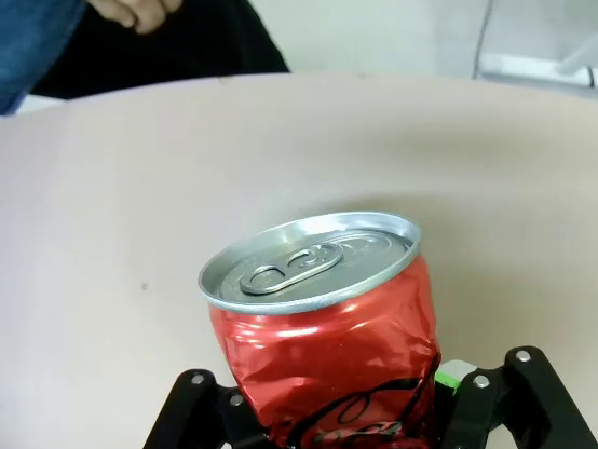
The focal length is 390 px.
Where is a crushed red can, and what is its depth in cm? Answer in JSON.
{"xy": [322, 310], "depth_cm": 9.1}
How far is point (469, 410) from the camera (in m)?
0.09
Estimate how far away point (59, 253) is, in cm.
20.1
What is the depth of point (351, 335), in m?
0.09
